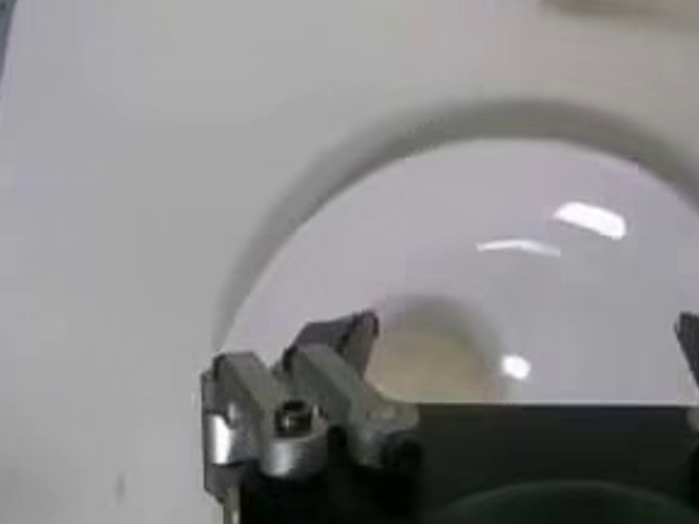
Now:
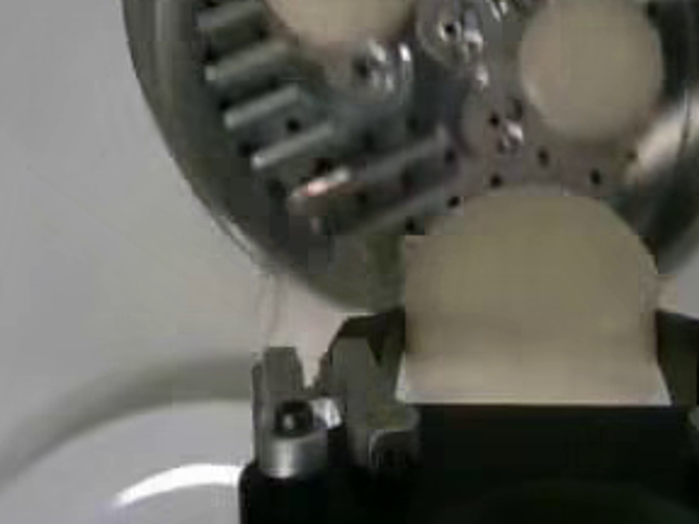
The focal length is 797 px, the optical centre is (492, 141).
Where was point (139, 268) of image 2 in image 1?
[380, 17]
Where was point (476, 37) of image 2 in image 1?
out of view
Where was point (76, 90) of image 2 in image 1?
out of view
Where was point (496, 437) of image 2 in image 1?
on the gripper
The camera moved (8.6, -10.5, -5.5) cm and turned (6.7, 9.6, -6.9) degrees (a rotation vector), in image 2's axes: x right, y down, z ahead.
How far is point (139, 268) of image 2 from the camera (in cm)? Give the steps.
Match in image 1: (380, 17)
Lens distortion: small
Corrected for the turn = (380, 17) rotated by (-6.7, -9.6, 6.9) degrees = (252, 87)
Shift in y = 87 − 268 = -181 px
Pixels from centre = 87 − 141 = -54 px
Depth = (focal length × move down − pixels from centre × move ahead) ÷ shift = (797 × (-10.5) − (-54) × (-5.5)) ÷ (-181) = (-8368.5 − 297) ÷ (-181) = -8665.5 ÷ (-181) = 47.9 cm
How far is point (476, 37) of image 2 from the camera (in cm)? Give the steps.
Match in image 1: out of view, so can't triangulate
Depth by eye ≈ 40.5 cm
